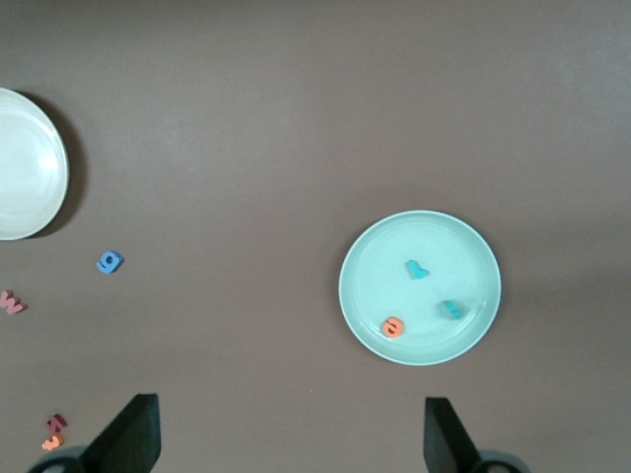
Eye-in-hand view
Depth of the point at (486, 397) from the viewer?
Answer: 589 mm
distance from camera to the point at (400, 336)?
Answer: 586 mm
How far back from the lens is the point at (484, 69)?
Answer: 527 mm
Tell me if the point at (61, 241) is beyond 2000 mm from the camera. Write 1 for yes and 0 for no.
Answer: 0
